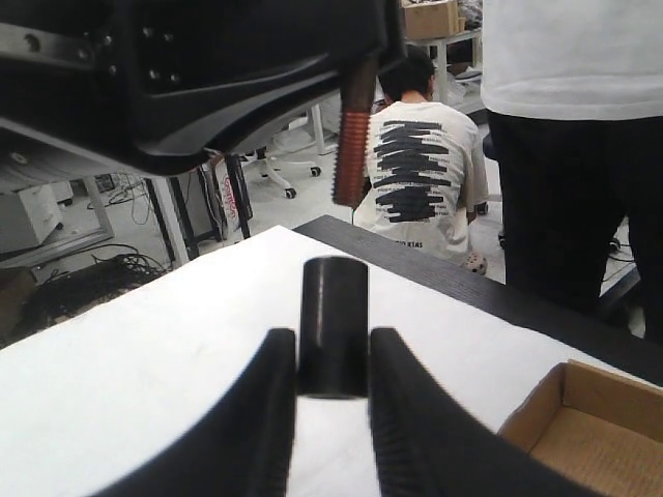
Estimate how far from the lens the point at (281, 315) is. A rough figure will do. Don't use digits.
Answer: fifty-eight centimetres
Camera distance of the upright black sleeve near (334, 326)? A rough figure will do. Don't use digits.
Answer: eleven centimetres
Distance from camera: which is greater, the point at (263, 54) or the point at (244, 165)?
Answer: the point at (244, 165)
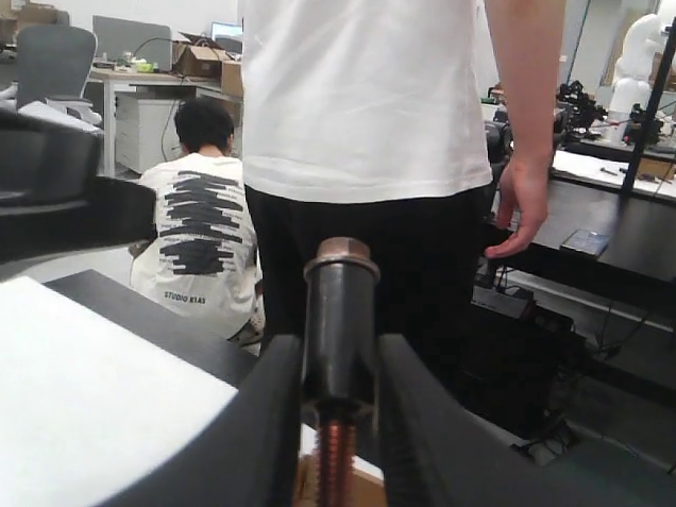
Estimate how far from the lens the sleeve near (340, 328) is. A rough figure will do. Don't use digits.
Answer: twelve centimetres
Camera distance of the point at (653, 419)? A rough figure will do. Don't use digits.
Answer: one hundred seventy-eight centimetres
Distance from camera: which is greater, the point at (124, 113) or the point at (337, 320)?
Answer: the point at (124, 113)
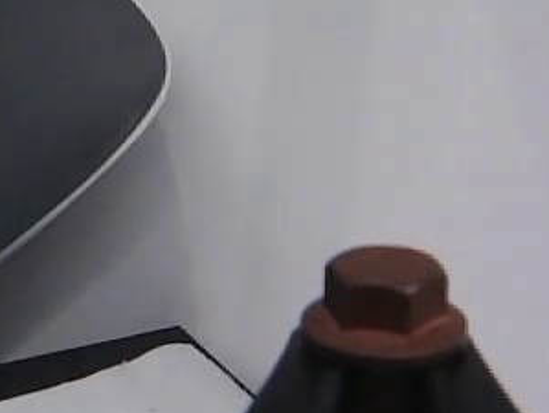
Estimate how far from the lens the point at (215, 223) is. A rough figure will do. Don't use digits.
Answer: ninety-one centimetres
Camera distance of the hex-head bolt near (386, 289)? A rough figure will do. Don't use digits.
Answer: ten centimetres
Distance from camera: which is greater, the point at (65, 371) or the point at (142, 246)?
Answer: the point at (142, 246)
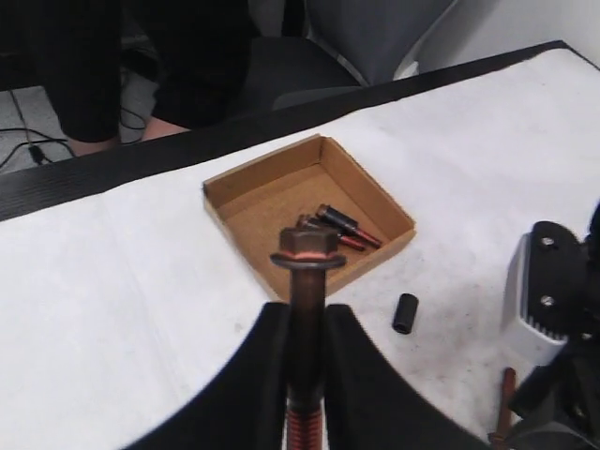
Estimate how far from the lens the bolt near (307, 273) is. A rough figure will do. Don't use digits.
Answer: eleven centimetres
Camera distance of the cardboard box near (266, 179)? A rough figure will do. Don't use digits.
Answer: fifty-one centimetres
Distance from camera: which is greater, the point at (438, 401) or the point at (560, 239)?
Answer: the point at (438, 401)
